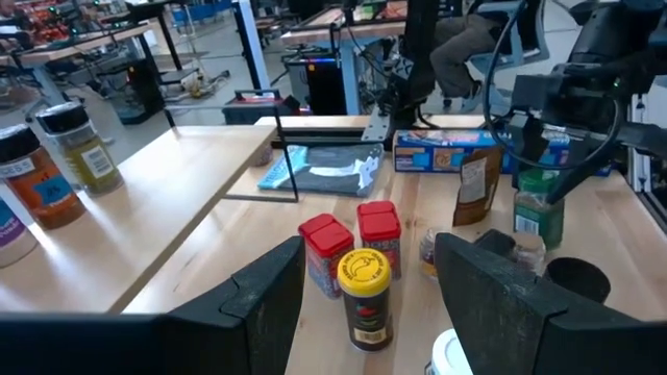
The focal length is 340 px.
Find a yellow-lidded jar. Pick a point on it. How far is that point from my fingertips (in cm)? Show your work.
Where the fingertips would meet: pixel (367, 249), depth ≈ 11.0 cm
Yellow-lidded jar: pixel (365, 297), depth ≈ 30.0 cm
Forward = object depth - fingertip depth = 30.0 - 11.0 = 19.0 cm
Right of the fingertips ≈ 1.6 cm
Down from the fingertips ≈ 7.6 cm
Distance = √(forward² + right² + down²) = √(19.0² + 1.6² + 7.6²) = 20.5 cm
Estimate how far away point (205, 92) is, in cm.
389.6
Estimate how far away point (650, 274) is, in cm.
38.7
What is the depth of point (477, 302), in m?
0.08
